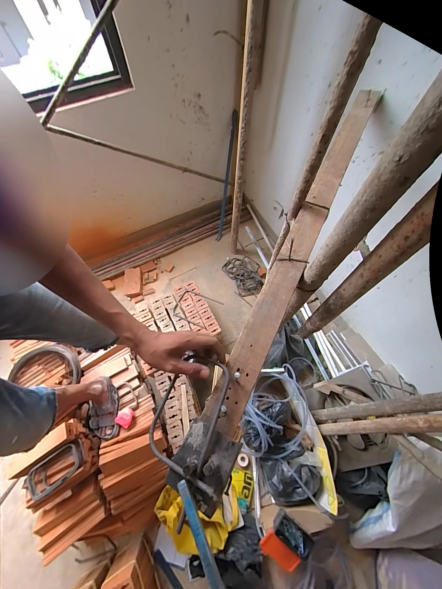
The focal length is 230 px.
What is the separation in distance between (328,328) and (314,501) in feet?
2.639

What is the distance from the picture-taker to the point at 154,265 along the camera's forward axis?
62.26 inches

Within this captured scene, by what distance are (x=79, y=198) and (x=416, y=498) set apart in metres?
1.993

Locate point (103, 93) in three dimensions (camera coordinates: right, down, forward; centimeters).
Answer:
(-49.4, -84.4, 94.5)

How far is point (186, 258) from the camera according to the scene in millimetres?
1611

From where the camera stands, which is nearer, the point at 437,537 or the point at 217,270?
the point at 437,537

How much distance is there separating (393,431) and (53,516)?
47.10 inches

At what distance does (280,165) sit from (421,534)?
5.720 ft

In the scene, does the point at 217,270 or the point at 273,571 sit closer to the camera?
the point at 273,571

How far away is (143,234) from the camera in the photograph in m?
1.627

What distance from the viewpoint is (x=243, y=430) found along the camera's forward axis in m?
1.039

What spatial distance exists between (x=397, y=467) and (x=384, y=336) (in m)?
0.541

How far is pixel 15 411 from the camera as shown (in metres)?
0.558

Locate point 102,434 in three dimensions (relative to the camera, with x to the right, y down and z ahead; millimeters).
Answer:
(-506, 596, 960)

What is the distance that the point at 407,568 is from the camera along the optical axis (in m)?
0.822

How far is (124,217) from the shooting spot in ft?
4.897

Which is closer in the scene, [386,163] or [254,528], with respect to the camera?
[386,163]

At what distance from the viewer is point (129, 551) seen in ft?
3.121

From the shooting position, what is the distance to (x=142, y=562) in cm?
90.7

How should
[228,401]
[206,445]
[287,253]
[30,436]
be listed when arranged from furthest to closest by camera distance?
1. [30,436]
2. [287,253]
3. [228,401]
4. [206,445]

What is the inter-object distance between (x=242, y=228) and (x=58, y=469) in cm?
156.5

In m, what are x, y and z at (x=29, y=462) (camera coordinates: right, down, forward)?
(-0.678, 0.597, 0.799)

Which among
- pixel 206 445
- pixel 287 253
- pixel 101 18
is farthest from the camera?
pixel 101 18
